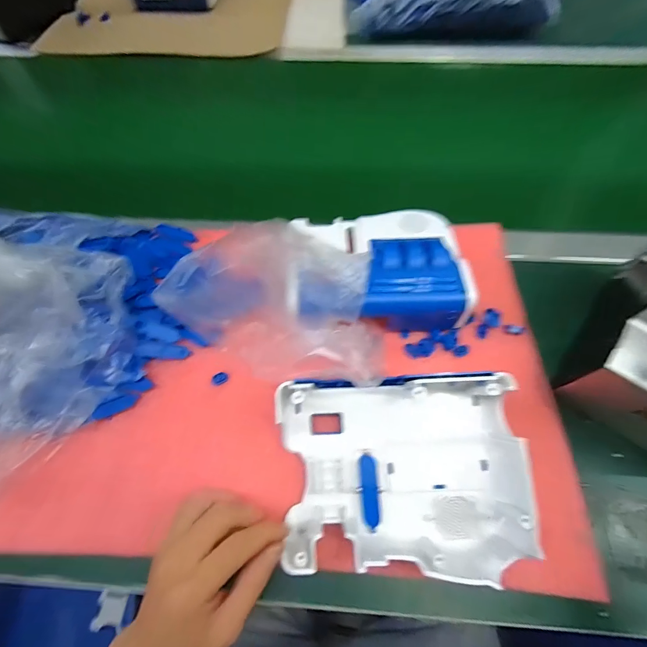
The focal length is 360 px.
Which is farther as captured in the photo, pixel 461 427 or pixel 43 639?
pixel 43 639

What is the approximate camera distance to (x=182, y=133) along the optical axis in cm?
94.2

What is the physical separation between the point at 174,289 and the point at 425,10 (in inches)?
28.42

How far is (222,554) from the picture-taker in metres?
0.227

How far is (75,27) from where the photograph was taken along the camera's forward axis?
26.60 inches

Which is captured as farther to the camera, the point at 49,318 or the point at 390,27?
the point at 390,27

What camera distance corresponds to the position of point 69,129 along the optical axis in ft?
2.665

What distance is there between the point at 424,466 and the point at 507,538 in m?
0.073

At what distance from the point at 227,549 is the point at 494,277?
372mm

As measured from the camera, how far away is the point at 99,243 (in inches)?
15.29

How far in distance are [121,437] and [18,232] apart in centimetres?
26.6

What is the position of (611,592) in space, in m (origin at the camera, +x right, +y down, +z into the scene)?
(0.218, 0.205, 0.293)

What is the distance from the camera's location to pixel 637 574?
0.986ft

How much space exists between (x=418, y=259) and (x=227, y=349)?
0.684ft

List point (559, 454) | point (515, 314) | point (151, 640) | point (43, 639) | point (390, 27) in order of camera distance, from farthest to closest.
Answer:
1. point (43, 639)
2. point (390, 27)
3. point (515, 314)
4. point (559, 454)
5. point (151, 640)

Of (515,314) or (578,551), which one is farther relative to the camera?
(515,314)

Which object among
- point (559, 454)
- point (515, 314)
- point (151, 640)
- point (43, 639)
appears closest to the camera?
point (151, 640)

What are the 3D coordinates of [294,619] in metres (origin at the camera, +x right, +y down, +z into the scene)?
(-0.038, 0.365, 0.445)

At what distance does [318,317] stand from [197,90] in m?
0.862

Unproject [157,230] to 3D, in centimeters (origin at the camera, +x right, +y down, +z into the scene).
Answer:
(-21.0, -11.7, 43.2)

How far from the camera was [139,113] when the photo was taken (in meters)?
0.869

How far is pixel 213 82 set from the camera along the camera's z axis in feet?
2.914

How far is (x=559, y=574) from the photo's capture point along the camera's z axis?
0.969ft
